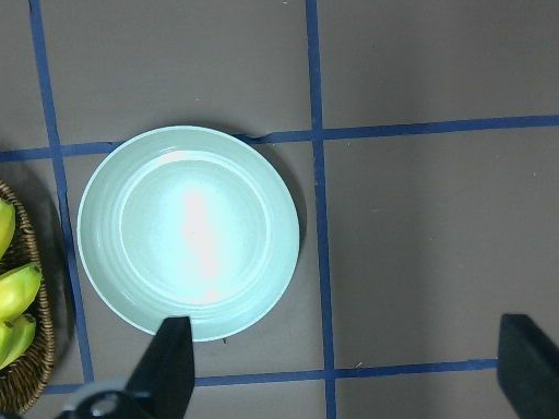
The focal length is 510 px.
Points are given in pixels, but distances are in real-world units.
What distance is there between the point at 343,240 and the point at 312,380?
14.6 centimetres

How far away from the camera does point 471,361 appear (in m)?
0.497

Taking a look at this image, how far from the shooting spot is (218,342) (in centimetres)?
50.4

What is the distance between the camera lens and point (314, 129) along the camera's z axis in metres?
0.458

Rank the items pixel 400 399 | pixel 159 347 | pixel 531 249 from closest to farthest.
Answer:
1. pixel 159 347
2. pixel 531 249
3. pixel 400 399

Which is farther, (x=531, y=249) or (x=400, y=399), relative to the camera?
(x=400, y=399)

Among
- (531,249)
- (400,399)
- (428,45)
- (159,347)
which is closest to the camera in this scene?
(159,347)

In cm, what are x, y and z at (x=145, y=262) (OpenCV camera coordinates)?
(-12.3, 4.9, 48.1)

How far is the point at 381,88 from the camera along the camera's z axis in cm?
44.8

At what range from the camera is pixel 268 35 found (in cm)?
44.3

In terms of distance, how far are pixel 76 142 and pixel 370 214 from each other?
0.275 m

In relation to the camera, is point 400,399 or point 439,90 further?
point 400,399

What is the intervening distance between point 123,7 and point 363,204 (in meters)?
0.272

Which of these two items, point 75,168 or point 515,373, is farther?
point 75,168

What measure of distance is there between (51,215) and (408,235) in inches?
13.08

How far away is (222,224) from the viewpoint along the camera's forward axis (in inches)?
18.57

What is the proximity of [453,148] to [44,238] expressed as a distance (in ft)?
1.272

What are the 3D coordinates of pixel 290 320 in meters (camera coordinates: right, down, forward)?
(0.011, 0.107, 0.496)

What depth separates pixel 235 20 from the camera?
44.2 centimetres

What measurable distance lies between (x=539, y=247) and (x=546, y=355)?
1.307 feet

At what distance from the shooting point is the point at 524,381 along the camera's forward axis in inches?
4.90

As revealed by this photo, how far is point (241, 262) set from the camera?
1.566ft

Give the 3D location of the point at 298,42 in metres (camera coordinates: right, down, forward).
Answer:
(0.017, -0.146, 0.443)
